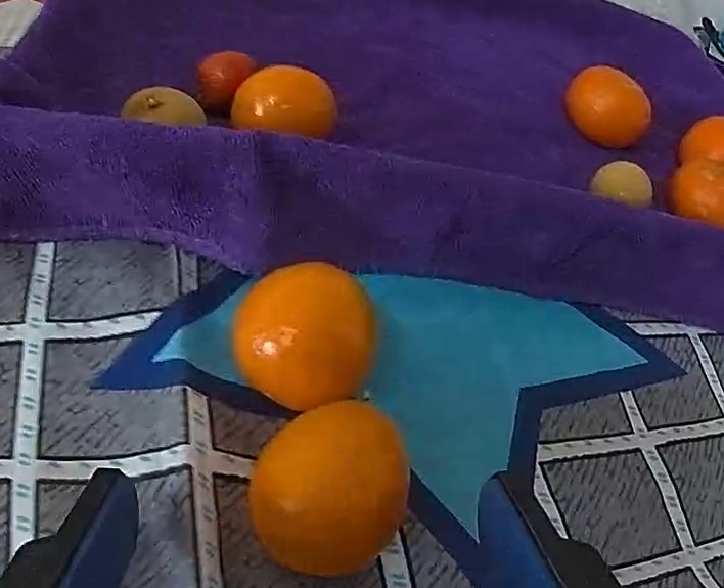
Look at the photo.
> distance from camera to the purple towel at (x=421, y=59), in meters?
I'd say 0.274 m.
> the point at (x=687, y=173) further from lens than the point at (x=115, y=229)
Yes
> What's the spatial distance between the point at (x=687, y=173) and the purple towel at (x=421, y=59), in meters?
0.128 m
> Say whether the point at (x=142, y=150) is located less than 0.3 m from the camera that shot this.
Yes
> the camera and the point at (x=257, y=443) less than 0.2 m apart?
Yes
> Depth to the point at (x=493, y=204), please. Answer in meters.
Estimated at 0.170 m.
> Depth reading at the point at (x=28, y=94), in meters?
I'd say 0.152 m.
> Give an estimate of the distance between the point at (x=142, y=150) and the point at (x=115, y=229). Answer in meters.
Around 0.028 m, point to point.
